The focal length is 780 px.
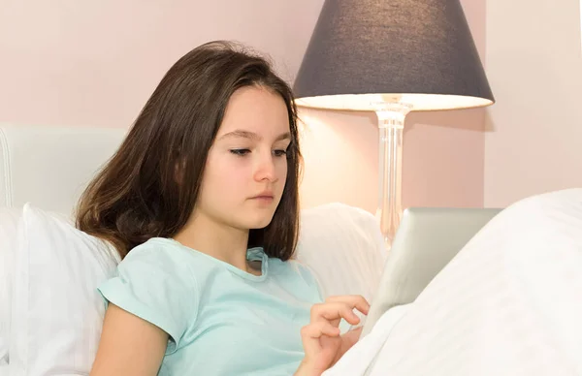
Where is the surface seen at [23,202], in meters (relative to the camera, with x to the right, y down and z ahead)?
(-0.41, 0.02, 1.21)

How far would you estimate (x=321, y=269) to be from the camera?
4.80ft

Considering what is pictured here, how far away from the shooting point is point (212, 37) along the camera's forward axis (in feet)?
6.07

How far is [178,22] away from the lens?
177cm

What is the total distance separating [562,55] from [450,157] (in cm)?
49

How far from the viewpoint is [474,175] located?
279cm

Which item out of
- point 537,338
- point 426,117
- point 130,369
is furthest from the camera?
point 426,117

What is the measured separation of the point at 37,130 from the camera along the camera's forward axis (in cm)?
125

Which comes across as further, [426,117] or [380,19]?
[426,117]

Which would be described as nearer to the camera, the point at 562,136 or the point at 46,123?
the point at 46,123

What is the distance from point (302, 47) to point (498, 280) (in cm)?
152

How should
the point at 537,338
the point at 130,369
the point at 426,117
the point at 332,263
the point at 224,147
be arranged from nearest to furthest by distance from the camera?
the point at 537,338
the point at 130,369
the point at 224,147
the point at 332,263
the point at 426,117

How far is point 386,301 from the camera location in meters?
0.75

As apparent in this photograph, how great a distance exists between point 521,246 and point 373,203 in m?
1.66

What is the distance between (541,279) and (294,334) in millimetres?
593

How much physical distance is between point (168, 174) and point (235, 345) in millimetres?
295

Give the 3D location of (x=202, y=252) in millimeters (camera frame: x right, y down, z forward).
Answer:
(-140, 102, 1233)

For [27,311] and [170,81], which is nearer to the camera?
[27,311]

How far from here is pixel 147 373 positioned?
1.01 meters

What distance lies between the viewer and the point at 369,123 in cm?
230

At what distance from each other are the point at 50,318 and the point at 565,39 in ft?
6.70

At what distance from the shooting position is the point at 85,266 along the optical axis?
1092 mm

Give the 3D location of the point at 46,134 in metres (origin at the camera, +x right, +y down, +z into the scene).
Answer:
(-0.39, -0.09, 1.26)
